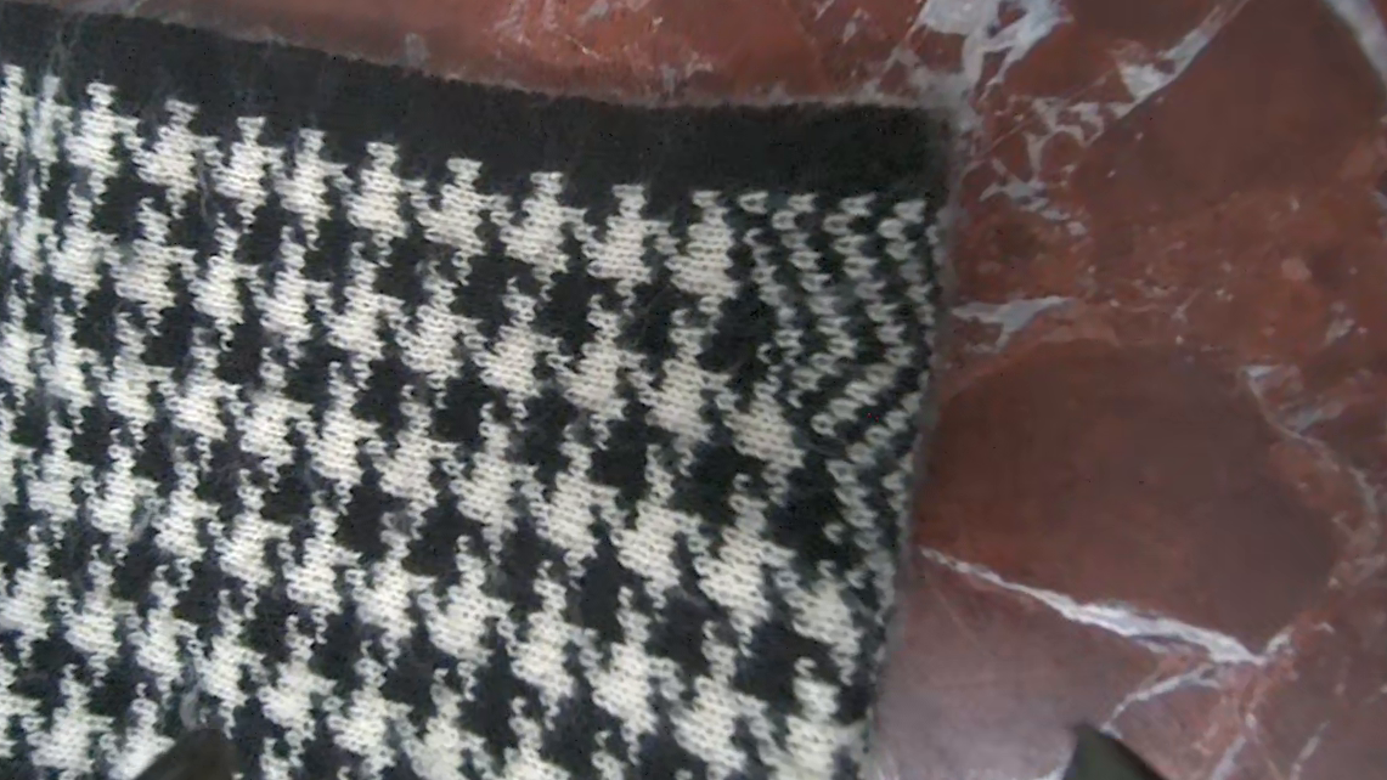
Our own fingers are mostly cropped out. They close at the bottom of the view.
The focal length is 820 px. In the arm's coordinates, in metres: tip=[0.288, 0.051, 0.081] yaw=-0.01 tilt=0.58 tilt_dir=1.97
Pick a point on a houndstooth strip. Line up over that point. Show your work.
Houndstooth strip: at (88, 385)
Where the gripper would land: (725, 609)
Gap right in the picture ≈ -0.151 m
Gap up in the picture ≈ 0.036 m
Picture right, in the arm's axes = (cos(yaw), sin(yaw)) = (cos(-0.01), sin(-0.01)) = (1.000, -0.010)
Picture up, in the arm's axes = (-sin(yaw), cos(yaw)) = (0.010, 1.000)
Move = gap right · picture right + gap up · picture up = -0.151 · (1.000, -0.010) + 0.036 · (0.010, 1.000) = (-0.151, 0.038) m
Goal = tip + move = (0.288, 0.051) + (-0.151, 0.038) = (0.137, 0.089) m
Length of the move = √((-0.151)² + 0.038²) = 0.156 m
Lined up before moving (within 0.02 m)? 0.156 ≥ 0.02, so no
